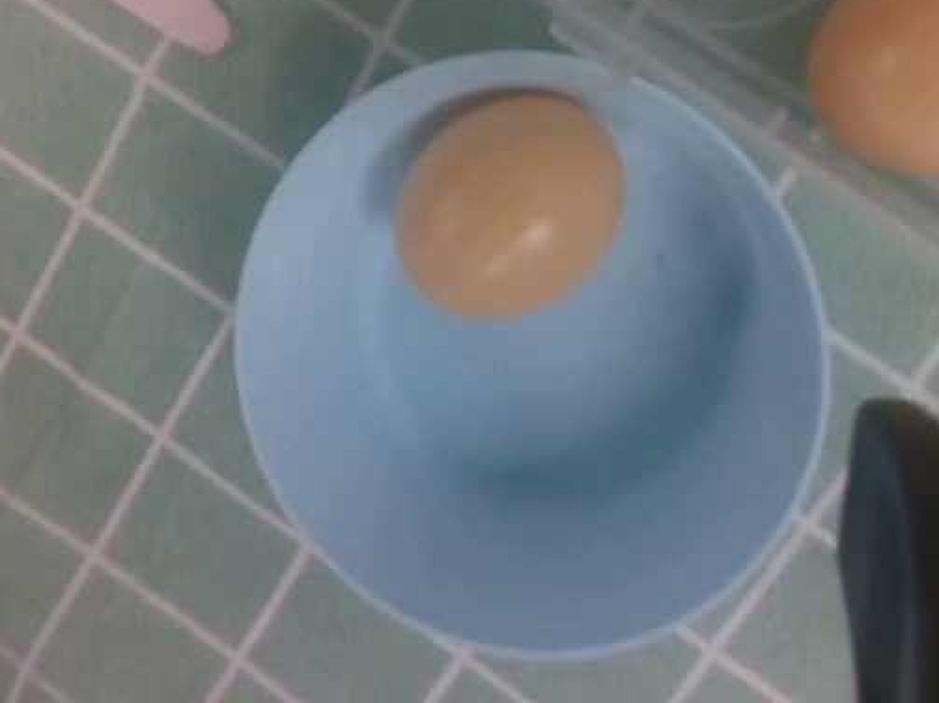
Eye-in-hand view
From this photo, how wide is the bowl seen at column 546, row 483, in millimeters? No need to be exact. Write numbers in words. -> One hundred nineteen millimetres
What's the depth to the bowl seen at column 546, row 483, in millimeters? No need to be exact. Write numbers in words. -> Two hundred sixty-nine millimetres
